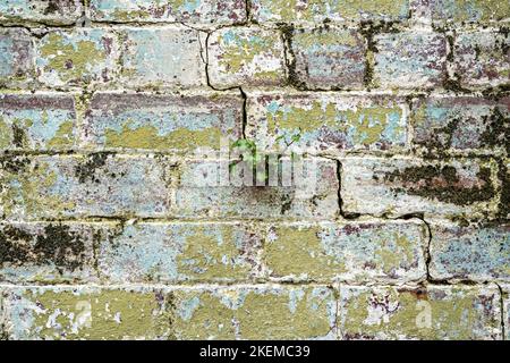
Point x=359, y=93 sits 1.062 m from the camera.
In this image, the depth of the small green plant sprout is roughly 1.065 m.
The camera sees point x=117, y=170 at a depth of 1.067 m.
